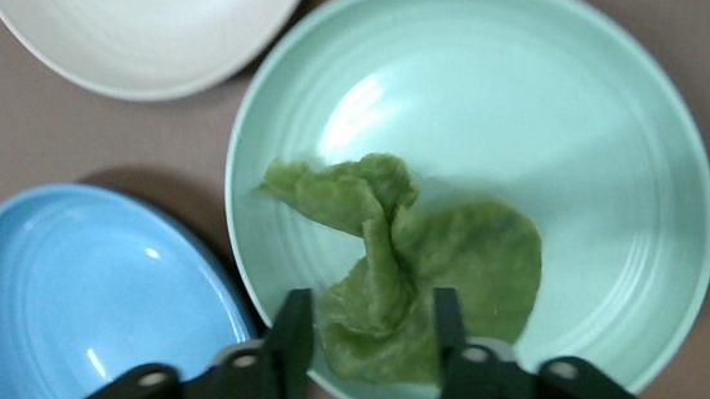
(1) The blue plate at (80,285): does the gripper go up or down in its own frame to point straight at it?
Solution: down
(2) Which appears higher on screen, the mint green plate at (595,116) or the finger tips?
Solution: the mint green plate at (595,116)
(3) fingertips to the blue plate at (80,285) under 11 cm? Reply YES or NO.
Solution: NO
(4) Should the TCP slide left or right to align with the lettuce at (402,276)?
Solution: right
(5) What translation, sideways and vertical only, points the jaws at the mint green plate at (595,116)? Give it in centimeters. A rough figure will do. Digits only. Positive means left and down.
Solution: (-9, -6)
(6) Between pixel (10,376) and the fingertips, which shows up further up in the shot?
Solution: the fingertips
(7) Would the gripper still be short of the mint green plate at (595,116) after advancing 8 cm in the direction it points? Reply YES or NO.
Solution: NO
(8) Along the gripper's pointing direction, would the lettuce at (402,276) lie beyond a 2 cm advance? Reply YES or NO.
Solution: YES
